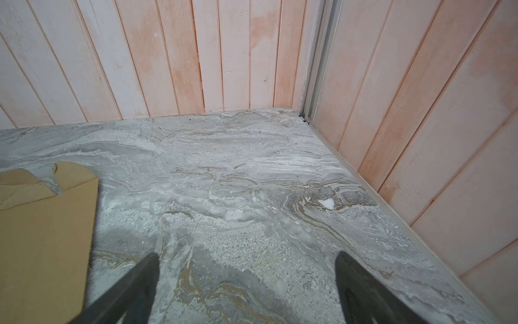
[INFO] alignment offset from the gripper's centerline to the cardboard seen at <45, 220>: 25 cm left and 8 cm down
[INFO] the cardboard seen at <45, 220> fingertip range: 29 cm
